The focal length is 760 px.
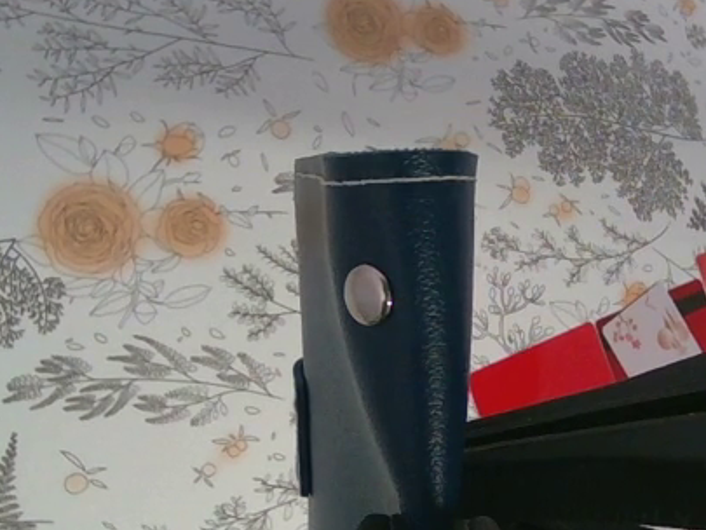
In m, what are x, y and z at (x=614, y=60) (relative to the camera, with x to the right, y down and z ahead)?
(0.159, -0.124, 0.446)

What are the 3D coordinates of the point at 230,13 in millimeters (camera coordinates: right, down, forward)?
(-57, -120, 369)

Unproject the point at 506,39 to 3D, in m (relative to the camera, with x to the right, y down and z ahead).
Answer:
(0.087, -0.127, 0.422)

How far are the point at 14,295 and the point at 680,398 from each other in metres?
0.274

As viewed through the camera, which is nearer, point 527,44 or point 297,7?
point 297,7

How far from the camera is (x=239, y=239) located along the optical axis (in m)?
0.349

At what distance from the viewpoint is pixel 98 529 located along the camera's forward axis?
306 millimetres

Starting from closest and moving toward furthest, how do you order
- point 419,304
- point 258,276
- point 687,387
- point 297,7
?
1. point 419,304
2. point 687,387
3. point 258,276
4. point 297,7

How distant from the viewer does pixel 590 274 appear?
41.0 centimetres

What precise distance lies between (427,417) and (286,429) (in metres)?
0.265

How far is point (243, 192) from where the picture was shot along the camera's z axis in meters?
0.353

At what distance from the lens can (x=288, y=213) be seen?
359 mm

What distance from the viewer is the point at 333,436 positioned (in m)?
0.096

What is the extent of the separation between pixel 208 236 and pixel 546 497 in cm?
25.7

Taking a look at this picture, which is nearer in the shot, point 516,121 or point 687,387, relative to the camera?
point 687,387

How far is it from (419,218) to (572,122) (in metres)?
0.374

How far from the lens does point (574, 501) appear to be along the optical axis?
0.107 meters

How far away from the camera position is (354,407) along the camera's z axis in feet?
0.285

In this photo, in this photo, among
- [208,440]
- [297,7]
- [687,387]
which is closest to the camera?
[687,387]

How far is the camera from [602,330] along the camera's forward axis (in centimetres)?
40.4

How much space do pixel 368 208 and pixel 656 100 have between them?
42.6 cm

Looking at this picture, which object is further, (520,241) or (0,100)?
(520,241)
